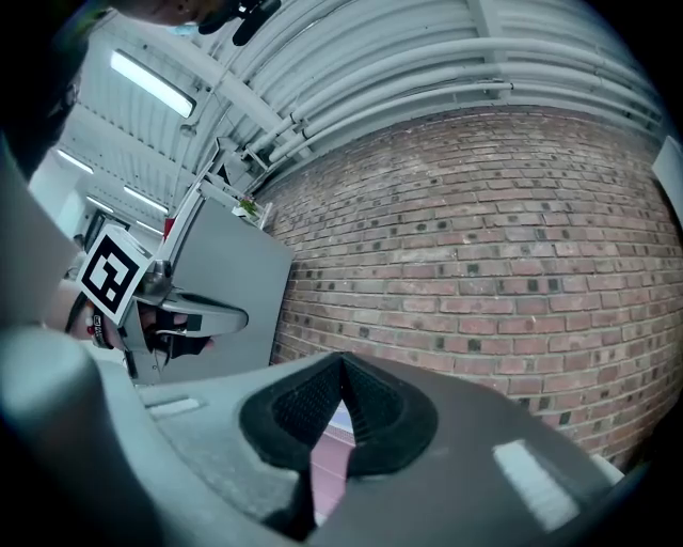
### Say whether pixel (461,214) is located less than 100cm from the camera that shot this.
Yes

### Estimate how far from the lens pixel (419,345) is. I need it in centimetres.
Roughly 45.8cm

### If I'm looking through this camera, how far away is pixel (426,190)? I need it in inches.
Roughly 24.3in

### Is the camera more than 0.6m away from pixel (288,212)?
Yes

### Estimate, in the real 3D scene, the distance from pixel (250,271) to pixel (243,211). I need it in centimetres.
Roughly 29.0cm

